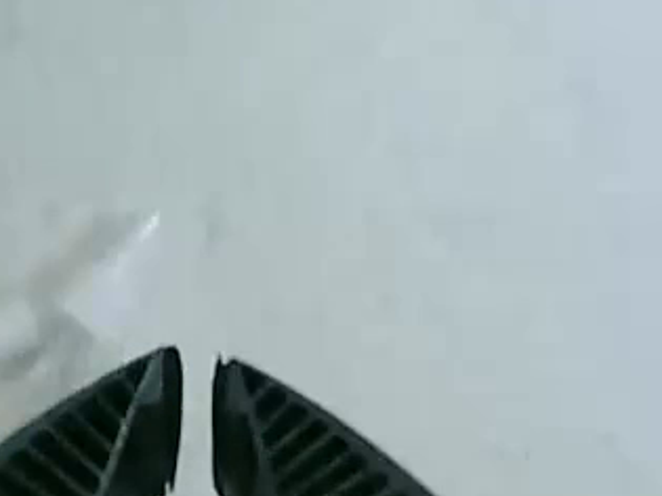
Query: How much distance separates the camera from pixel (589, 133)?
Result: Around 34.4cm.
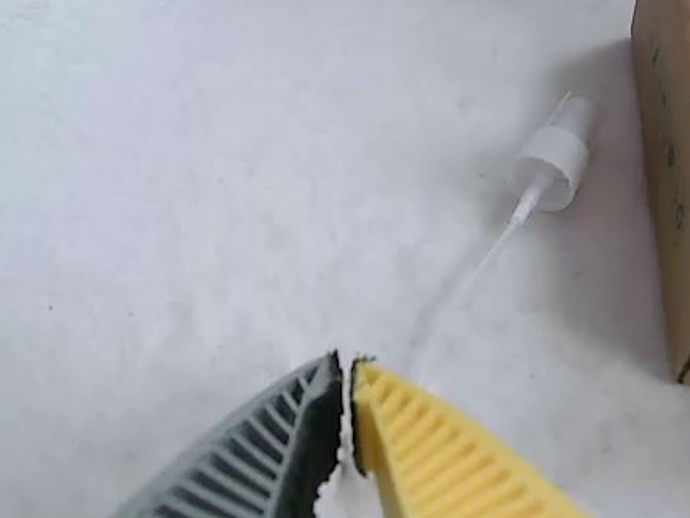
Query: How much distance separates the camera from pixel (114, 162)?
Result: Around 26.6cm.
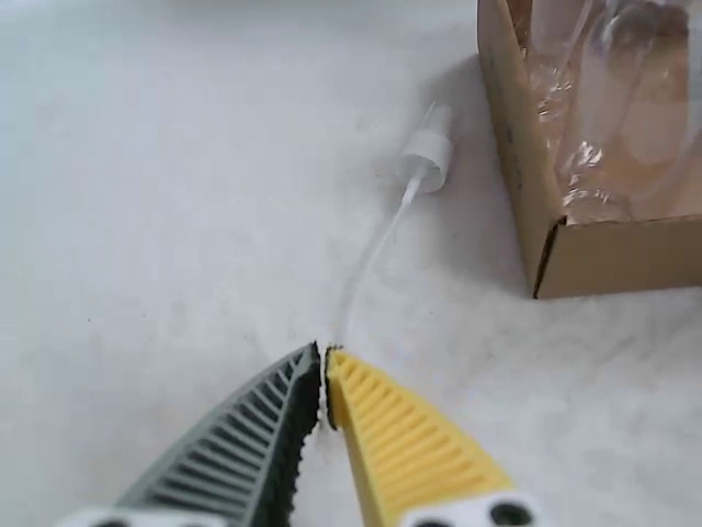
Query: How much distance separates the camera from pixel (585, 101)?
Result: Around 22.3cm.
